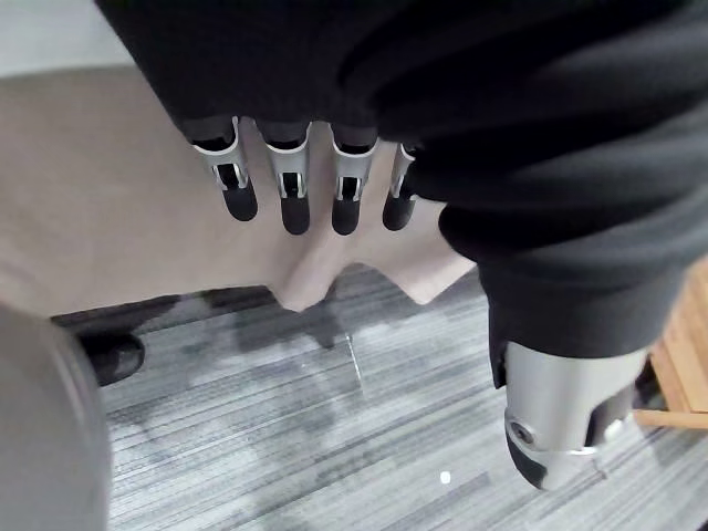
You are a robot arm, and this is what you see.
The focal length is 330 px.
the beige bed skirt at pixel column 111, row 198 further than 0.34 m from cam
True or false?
false
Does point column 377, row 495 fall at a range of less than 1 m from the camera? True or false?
true
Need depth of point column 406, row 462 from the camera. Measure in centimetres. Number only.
60.8
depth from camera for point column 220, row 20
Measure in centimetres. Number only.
6.6
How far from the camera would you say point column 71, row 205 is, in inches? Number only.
6.9
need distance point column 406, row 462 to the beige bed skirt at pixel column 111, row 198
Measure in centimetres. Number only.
61.1
